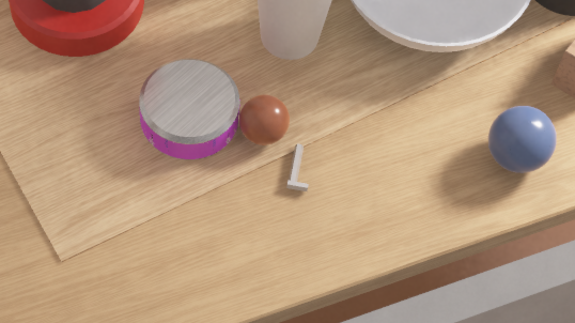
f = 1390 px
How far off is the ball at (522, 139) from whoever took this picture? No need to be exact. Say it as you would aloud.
one hundred fifteen centimetres
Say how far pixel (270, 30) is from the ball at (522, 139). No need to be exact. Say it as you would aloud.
twenty-three centimetres
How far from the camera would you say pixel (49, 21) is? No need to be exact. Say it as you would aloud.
one hundred twenty centimetres
